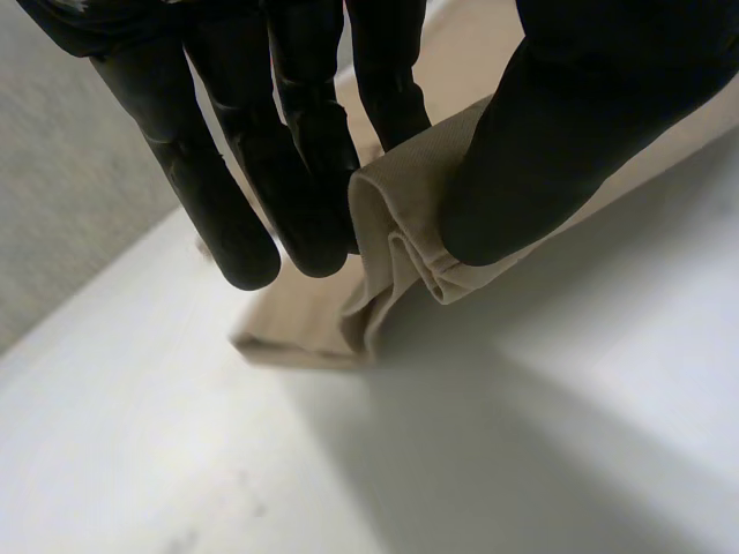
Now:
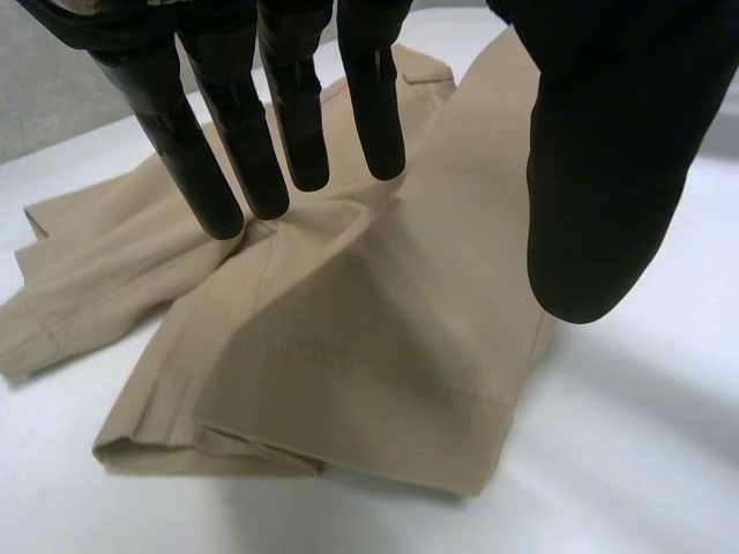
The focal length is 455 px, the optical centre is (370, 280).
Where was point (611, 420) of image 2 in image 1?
out of view
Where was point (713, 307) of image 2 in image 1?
out of view
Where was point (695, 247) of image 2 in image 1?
out of view
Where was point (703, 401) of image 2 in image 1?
out of view
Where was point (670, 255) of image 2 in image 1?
out of view
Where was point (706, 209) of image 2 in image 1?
out of view
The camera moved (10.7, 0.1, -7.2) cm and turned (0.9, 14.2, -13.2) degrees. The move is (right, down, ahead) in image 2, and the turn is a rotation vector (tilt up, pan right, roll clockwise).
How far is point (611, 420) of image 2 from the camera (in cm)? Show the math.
Match in image 1: out of view, so can't triangulate
Depth ≈ 18.7 cm
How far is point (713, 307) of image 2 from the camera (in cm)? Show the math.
Match in image 1: out of view, so can't triangulate
Depth ≈ 22.3 cm
